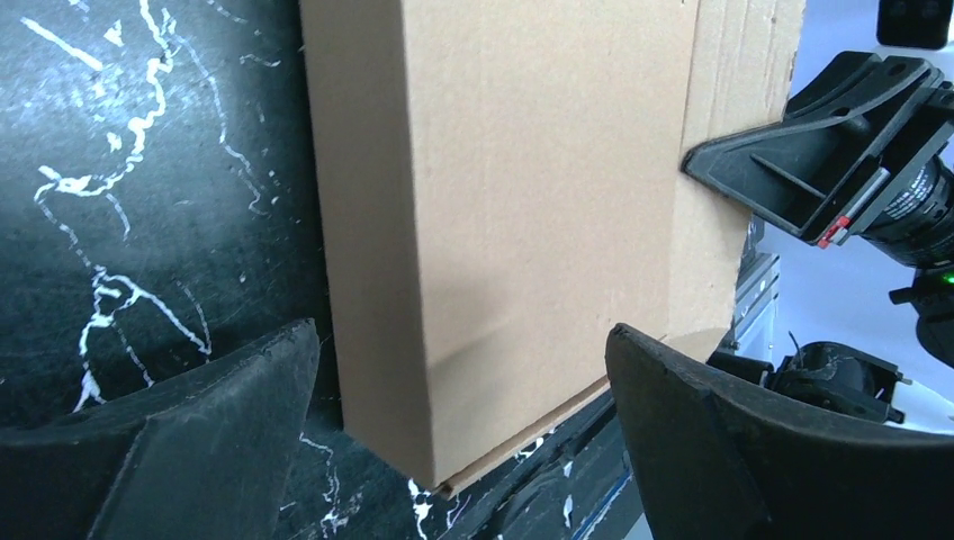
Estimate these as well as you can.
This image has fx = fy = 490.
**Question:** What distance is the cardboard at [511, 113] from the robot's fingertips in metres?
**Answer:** From the fingertips, the distance to the cardboard comes to 0.076m.

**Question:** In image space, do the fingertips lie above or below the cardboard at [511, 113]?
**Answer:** The fingertips appear below the cardboard at [511, 113] in the image.

